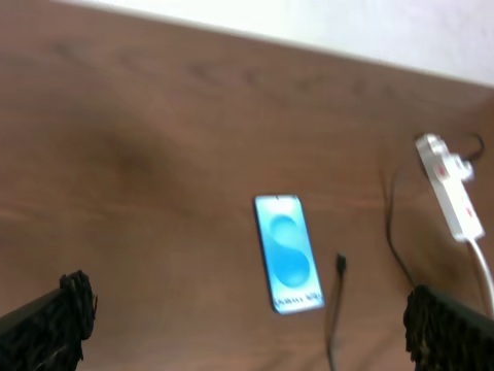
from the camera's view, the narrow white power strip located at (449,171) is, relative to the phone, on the right.
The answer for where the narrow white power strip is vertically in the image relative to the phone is up.
